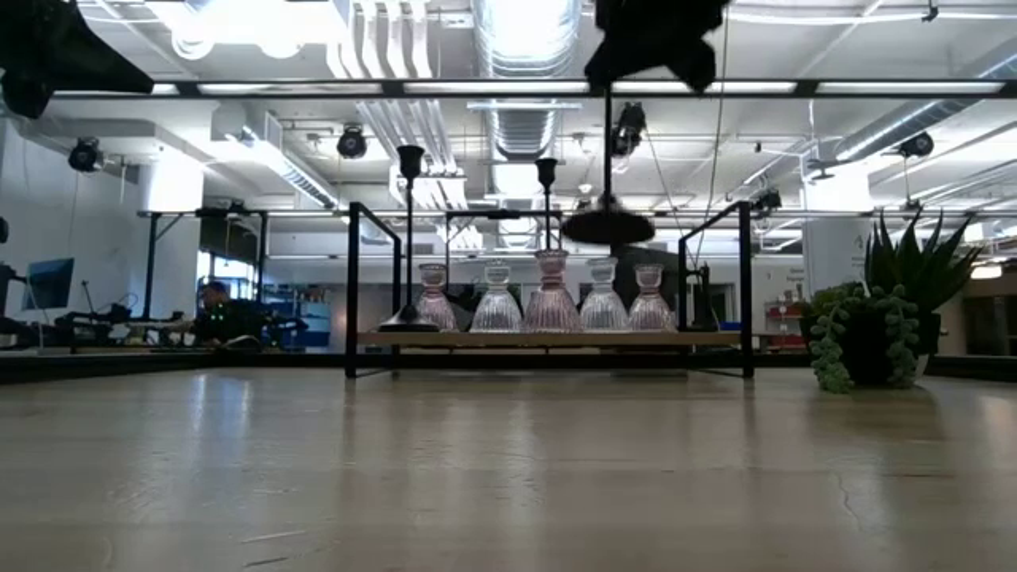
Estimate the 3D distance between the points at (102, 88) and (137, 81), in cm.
3.0
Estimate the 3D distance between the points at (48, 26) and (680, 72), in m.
0.529
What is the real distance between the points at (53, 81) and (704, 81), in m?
0.565
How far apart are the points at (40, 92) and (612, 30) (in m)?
0.542
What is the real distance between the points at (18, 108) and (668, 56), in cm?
58.8
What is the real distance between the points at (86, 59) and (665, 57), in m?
0.483
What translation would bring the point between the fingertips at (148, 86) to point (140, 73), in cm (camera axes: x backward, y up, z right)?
1.0, 0.8, 0.0
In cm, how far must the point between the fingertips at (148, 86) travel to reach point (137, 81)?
1.3
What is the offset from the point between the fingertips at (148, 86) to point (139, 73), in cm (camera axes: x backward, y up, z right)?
1.1, 0.7, -0.1
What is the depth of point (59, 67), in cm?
43.4
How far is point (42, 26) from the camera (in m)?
0.417
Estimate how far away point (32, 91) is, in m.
0.496
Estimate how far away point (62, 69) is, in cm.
43.7
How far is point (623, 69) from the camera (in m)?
0.407
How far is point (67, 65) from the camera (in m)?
0.434
